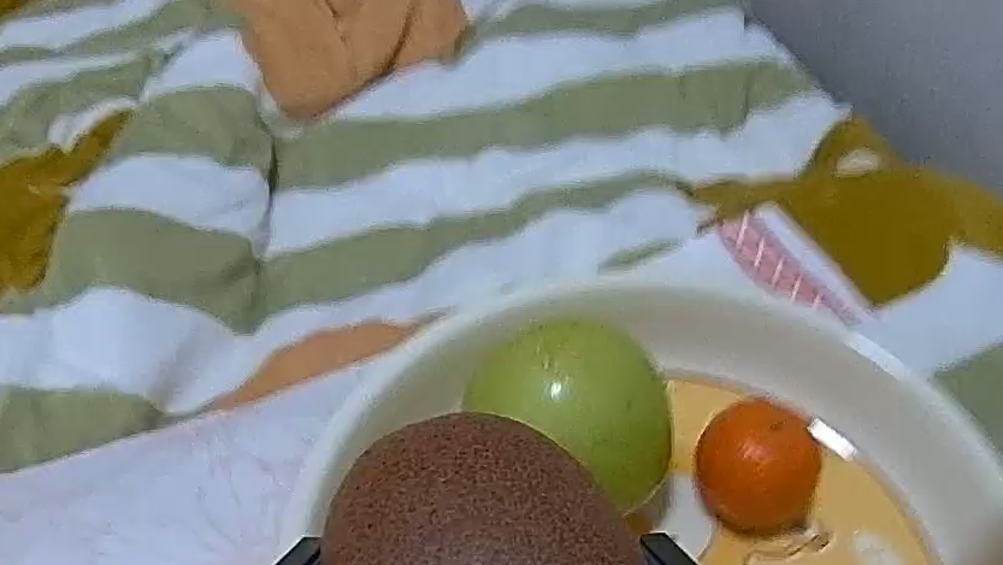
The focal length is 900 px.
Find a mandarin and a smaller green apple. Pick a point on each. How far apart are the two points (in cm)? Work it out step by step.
Mandarin: at (759, 466), depth ≈ 23.4 cm
Smaller green apple: at (576, 412), depth ≈ 22.2 cm
Difference in the image plane ≈ 5.4 cm
Depth difference = 23.4 - 22.2 = 1.2 cm
Straight-line distance = √(difference in the image plane² + depth difference²) = √(5.4² + 1.2²) = 5.5 cm
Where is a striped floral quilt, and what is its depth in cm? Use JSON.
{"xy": [124, 189], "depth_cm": 56.1}
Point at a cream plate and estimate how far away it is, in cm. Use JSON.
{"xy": [955, 430], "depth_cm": 24.1}
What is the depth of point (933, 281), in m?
0.461
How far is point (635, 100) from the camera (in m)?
0.715
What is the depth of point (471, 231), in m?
0.604
